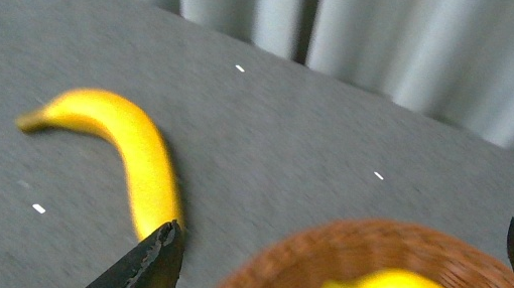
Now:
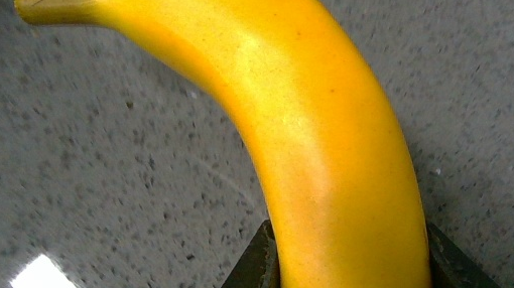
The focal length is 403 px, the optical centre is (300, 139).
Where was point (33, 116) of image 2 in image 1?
out of view
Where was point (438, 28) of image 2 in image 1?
[162, 71]
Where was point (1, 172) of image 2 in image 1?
out of view
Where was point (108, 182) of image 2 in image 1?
[1, 134]
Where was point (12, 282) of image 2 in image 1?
out of view
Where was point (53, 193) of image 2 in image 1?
out of view
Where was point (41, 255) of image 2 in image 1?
out of view
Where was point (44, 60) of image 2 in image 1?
out of view
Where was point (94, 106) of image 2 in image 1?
out of view
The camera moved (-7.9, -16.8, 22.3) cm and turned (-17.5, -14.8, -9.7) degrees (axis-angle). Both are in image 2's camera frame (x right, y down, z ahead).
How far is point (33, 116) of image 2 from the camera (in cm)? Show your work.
In image 1: out of view, so can't triangulate
Depth by eye ≈ 16.2 cm
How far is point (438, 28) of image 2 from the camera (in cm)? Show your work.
In image 1: (162, 71)
Lens distortion: small
With the camera's turn undone = (162, 71) rotated by (17.5, 14.8, 9.7) degrees = (287, -75)
Disparity in x = 287 − 438 = -151 px
Pixels from centre = 287 − 300 = -13 px
Depth = (focal length × move right − pixels from centre × move ahead) ÷ disparity = (403 × (-7.9) − (-13) × 22.3) ÷ (-151) = (-3183.7 − (-289.9)) ÷ (-151) = -2893.8 ÷ (-151) = 19.2 cm
